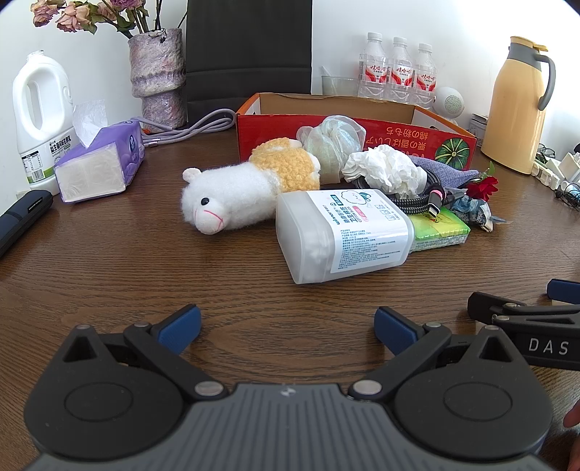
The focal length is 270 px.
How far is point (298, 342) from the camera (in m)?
0.143
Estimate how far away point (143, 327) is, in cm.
9.1
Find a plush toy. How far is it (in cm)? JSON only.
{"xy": [236, 196], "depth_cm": 19.6}
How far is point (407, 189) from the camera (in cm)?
22.2
